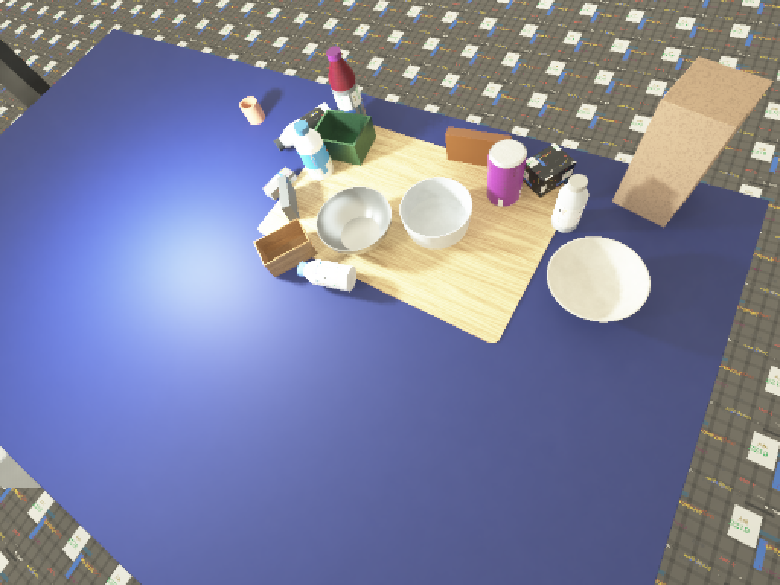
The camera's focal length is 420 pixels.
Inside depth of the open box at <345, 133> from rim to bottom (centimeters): 6
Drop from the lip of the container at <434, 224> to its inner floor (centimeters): 5
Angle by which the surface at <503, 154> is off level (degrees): 1
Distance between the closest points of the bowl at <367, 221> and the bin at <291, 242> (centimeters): 2
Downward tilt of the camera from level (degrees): 63
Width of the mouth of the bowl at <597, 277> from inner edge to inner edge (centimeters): 15
